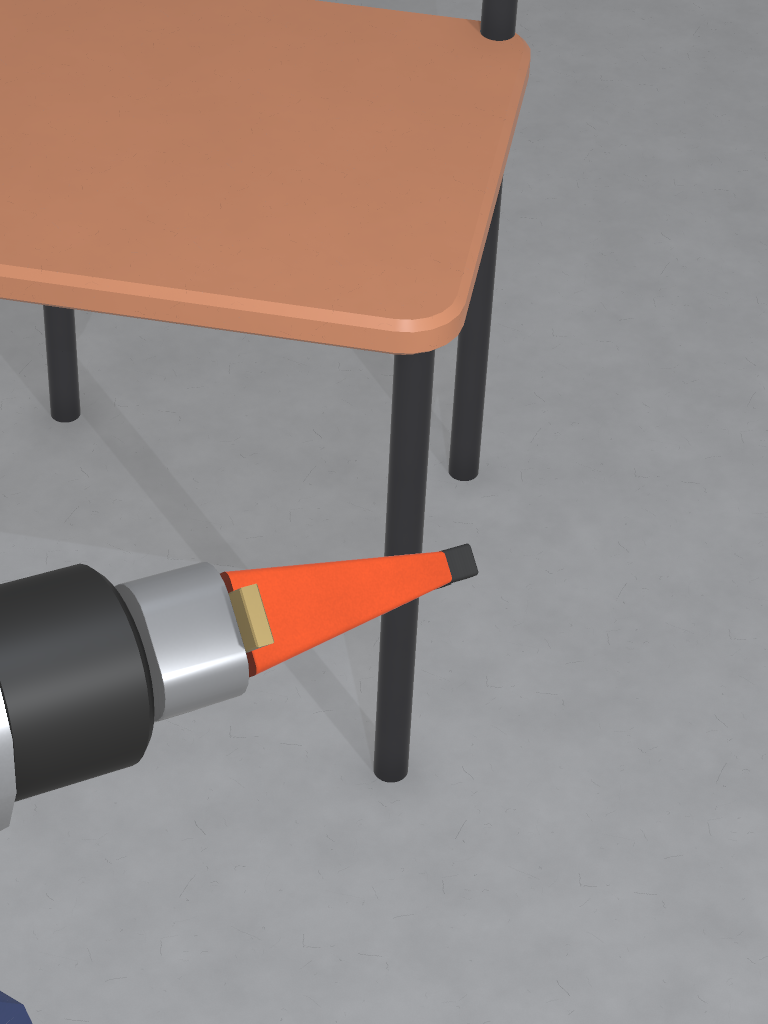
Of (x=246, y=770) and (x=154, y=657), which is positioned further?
(x=246, y=770)

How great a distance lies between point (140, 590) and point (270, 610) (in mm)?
45

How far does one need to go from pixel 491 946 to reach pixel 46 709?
115.5 centimetres

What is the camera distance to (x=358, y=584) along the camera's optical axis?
2.406ft

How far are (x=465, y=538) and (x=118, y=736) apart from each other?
4.739ft

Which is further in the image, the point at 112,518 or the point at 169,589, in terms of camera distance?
the point at 112,518

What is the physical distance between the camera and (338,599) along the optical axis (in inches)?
28.65

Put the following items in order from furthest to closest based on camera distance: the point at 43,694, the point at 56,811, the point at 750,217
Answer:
the point at 750,217
the point at 56,811
the point at 43,694

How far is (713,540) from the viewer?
6.998ft

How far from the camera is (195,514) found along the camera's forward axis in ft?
6.999

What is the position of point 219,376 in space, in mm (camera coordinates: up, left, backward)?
(131, 159, -2285)

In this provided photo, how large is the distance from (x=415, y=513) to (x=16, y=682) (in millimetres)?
1053

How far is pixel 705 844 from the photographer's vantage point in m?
1.863

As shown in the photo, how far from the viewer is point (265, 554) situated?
2097 mm

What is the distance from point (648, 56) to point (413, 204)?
1.147m

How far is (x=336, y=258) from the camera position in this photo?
1.647 metres

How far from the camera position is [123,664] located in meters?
0.682

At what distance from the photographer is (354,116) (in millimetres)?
1786

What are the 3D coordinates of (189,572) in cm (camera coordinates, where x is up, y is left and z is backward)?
(-1.8, 5.7, -69.7)

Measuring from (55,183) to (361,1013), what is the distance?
0.641m

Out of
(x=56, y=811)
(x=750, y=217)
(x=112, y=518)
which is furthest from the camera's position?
(x=750, y=217)

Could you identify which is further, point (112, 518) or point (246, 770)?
point (112, 518)

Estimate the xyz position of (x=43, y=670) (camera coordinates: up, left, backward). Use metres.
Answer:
(-0.045, 0.096, -0.671)
